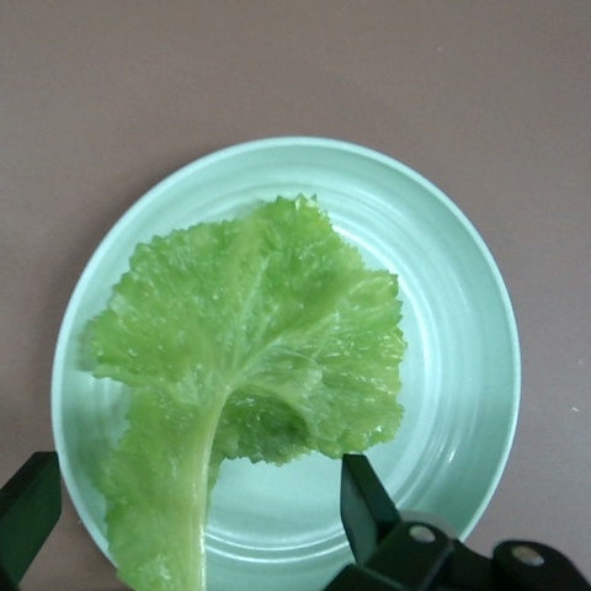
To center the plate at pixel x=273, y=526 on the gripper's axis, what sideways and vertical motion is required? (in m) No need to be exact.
You'd move 0.03 meters right and 0.04 meters down.
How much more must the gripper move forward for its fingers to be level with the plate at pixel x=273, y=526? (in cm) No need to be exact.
About 4 centimeters, forward only.
